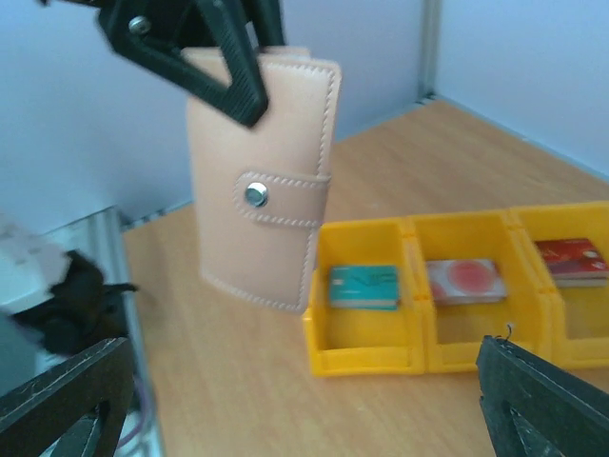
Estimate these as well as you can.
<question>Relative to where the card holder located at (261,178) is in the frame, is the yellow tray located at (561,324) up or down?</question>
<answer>down</answer>
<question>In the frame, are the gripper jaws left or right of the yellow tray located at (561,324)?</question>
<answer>left</answer>
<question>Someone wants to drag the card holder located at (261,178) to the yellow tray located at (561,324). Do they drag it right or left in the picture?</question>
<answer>right</answer>
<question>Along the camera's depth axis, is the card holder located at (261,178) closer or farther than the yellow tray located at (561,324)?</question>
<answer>closer</answer>
